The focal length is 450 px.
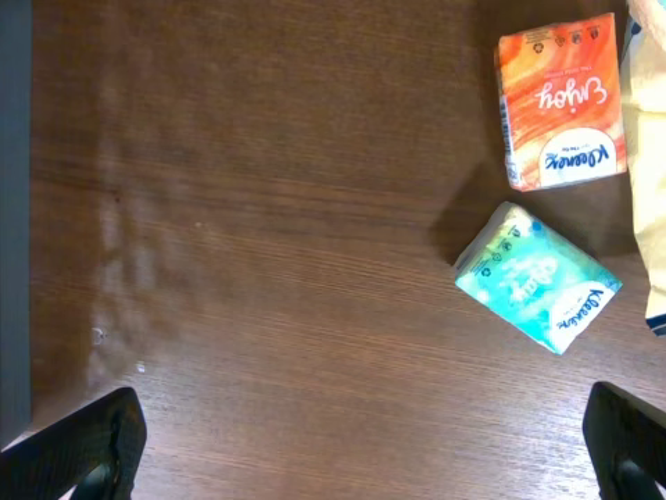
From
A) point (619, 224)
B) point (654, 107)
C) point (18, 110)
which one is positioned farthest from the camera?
point (18, 110)

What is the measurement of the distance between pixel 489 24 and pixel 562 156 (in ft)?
0.264

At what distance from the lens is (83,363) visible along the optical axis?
1.036 feet

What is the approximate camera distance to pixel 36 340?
31.6 centimetres

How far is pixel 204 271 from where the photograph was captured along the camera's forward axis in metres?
0.287

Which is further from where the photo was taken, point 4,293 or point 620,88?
point 4,293

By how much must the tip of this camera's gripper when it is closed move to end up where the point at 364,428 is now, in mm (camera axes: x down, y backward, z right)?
(85, -203, 15)

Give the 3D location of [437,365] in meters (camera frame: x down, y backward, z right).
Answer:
(0.073, -0.280, 0.066)

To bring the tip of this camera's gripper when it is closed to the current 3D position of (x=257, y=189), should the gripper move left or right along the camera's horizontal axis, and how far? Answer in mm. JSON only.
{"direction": "left", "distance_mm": 50}

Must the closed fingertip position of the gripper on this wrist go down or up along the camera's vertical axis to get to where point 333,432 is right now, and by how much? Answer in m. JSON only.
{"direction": "down", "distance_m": 0.088}

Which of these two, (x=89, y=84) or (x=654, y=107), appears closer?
(x=654, y=107)

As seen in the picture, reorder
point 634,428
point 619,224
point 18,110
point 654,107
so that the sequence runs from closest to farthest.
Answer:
point 634,428 → point 654,107 → point 619,224 → point 18,110

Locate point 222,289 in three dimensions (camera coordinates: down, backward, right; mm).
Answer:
(25, -288, -68)

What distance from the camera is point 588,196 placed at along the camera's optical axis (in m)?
0.242

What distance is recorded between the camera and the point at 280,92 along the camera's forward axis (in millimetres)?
254

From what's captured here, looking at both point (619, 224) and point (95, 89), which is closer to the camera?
point (619, 224)

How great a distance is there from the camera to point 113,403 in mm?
88

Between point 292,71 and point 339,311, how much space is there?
0.142 m

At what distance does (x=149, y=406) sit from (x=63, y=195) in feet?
0.488

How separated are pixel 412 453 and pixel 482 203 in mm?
172

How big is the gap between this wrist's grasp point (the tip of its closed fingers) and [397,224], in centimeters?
17.7

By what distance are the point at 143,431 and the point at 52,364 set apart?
0.269 metres

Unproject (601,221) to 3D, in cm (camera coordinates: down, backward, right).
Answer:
(-1.6, -24.4, 15.3)

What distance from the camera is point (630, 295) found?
25.1 cm

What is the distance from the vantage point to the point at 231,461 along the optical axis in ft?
1.046

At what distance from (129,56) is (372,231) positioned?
0.555 ft

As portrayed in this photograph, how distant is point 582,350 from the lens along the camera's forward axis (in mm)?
264
